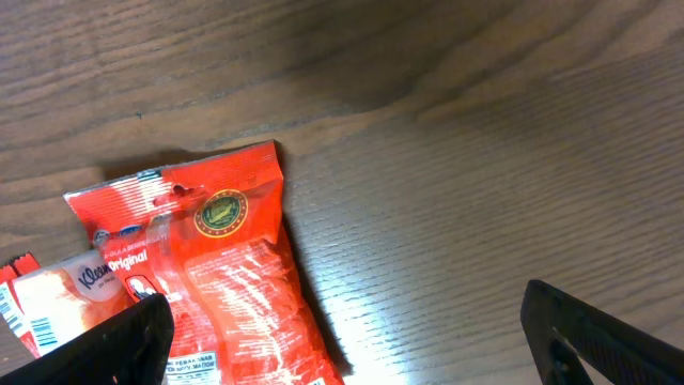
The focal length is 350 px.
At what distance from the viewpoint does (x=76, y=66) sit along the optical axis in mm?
199

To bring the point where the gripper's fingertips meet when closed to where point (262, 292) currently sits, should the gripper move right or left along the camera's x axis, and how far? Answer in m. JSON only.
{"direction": "left", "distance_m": 0.039}

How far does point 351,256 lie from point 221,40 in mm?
146

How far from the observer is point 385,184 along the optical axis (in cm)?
20.4

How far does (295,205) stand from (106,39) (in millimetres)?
145

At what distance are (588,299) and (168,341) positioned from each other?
23.2cm

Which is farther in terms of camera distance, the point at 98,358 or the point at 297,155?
the point at 297,155

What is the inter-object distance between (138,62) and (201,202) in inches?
3.60

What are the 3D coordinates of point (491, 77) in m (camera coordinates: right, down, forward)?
(0.087, -0.065, 0.197)

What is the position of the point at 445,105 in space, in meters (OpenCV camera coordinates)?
(0.061, -0.049, 0.199)

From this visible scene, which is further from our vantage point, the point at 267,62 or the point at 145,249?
the point at 267,62

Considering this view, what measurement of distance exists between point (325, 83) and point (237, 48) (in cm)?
5.4

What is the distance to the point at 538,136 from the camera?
20.0 centimetres

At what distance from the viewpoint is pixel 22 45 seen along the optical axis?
0.651 ft

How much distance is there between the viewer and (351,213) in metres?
0.206

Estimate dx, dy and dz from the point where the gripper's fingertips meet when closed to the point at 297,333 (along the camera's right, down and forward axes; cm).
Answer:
(-2.2, 4.0, 8.8)

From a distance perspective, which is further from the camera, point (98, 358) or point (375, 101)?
point (375, 101)

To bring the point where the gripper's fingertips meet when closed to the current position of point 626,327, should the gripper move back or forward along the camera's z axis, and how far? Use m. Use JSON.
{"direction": "back", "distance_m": 0.028}

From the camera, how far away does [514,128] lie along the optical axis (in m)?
0.200

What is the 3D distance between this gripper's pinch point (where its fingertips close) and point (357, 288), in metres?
0.119

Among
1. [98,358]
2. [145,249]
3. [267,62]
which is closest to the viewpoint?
[98,358]

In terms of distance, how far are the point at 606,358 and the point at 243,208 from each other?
0.154 metres

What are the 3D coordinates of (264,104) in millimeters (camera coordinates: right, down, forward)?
(-43, -50, 200)

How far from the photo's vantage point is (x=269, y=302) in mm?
178

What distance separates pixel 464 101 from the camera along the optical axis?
0.199 m

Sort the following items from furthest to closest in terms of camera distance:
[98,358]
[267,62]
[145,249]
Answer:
[267,62], [145,249], [98,358]

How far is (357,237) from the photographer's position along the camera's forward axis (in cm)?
20.8
